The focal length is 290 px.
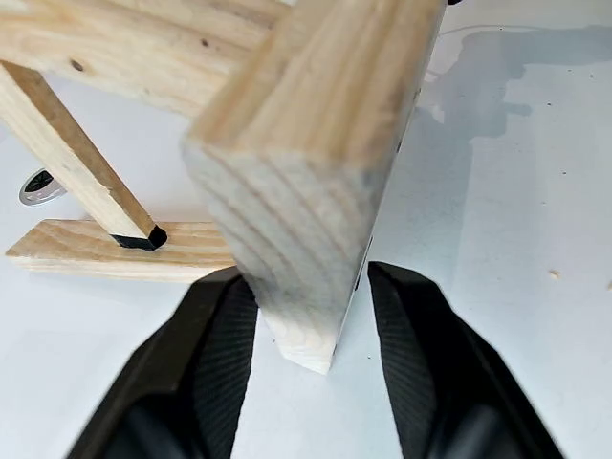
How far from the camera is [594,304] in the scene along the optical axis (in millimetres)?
143

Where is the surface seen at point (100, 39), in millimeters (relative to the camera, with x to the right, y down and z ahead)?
(-55, -55, 74)

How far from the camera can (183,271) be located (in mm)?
173

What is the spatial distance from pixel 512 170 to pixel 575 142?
55mm

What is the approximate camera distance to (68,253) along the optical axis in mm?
190

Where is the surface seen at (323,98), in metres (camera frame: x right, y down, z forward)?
(0.002, -0.026, 0.050)

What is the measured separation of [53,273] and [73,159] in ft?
0.433

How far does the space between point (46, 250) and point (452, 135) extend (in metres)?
0.304

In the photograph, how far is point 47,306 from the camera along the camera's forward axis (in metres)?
0.192

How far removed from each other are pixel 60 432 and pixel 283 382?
0.118 metres

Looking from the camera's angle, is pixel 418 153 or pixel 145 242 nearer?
pixel 145 242

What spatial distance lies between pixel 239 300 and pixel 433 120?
23.3 cm

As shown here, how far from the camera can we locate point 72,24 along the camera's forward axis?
0.241 feet

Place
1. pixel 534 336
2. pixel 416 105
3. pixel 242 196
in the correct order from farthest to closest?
pixel 416 105 > pixel 534 336 > pixel 242 196

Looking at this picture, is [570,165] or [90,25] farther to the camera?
[570,165]

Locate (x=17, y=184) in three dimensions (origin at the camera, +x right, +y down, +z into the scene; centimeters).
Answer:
(-28.9, -6.6, 28.1)

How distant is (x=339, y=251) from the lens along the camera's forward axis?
0.203ft

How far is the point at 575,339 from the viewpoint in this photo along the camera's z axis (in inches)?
5.34

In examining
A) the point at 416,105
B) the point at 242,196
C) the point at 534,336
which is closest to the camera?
the point at 242,196

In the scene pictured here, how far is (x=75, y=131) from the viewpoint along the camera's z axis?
0.118m

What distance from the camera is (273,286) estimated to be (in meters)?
0.079

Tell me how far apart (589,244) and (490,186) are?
2.45 inches

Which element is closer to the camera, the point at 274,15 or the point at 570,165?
the point at 274,15
